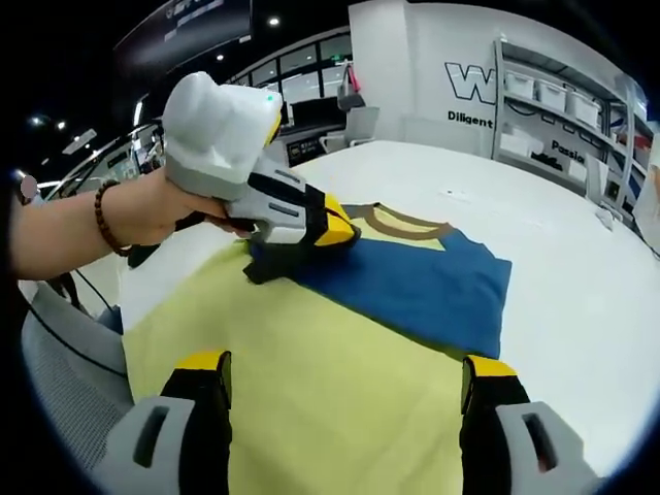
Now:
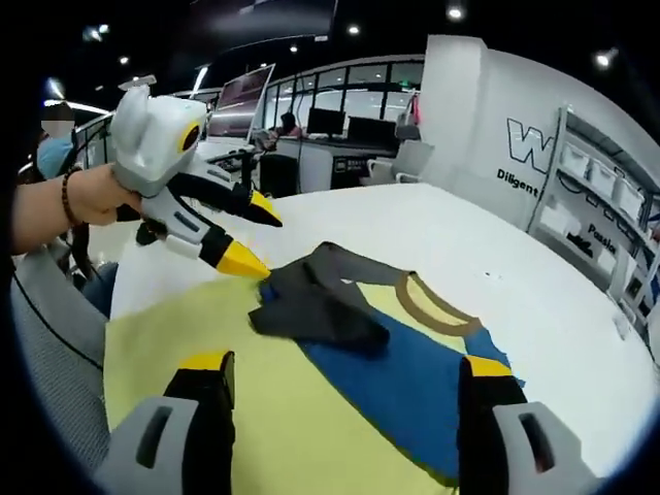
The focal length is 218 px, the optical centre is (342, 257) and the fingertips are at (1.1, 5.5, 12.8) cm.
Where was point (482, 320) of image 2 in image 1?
[451, 223]
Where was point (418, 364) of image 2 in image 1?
[401, 265]
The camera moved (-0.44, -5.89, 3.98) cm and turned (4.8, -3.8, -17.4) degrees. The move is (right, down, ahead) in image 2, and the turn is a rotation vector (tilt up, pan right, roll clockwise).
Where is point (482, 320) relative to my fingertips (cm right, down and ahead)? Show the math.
Match in image 1: (451, 223)
Lens distortion: too large to triangulate
Depth by eye ≈ 26.0 cm
Right of the camera ≈ 20.2 cm
Down from the camera ≈ 9.1 cm
From the fingertips = (right, down, depth) - fingertips = (20.2, 9.1, 26.0) - (1.1, 5.5, 12.8) = (19.1, 3.6, 13.2) cm
Between the fingers? no
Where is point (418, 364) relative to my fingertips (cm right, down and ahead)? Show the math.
Match in image 1: (401, 265)
Lens distortion: too large to triangulate
Depth by eye ≈ 19.3 cm
Right of the camera ≈ 7.6 cm
Down from the camera ≈ 10.8 cm
From the fingertips = (right, down, depth) - fingertips = (7.6, 10.8, 19.3) - (1.1, 5.5, 12.8) = (6.5, 5.3, 6.5) cm
Between the fingers? no
